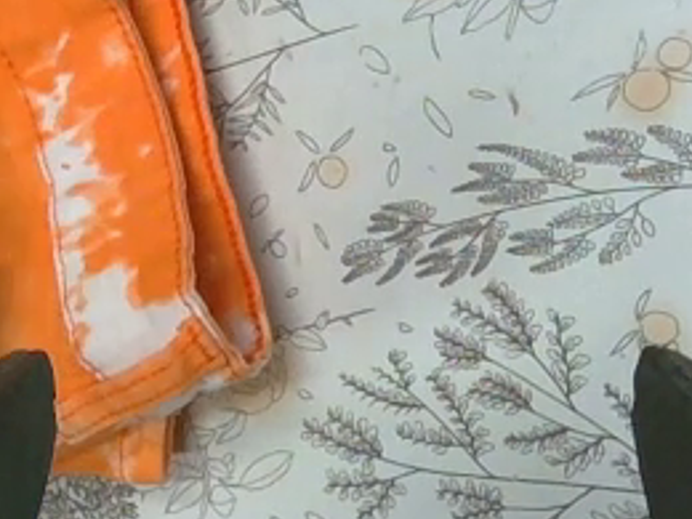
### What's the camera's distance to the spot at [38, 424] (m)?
0.140 metres

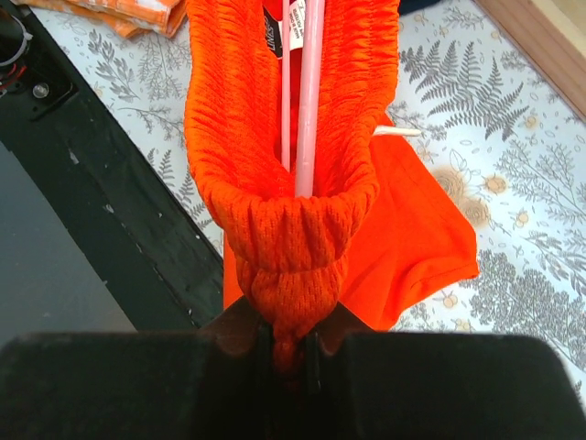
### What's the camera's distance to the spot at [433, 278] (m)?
0.348 metres

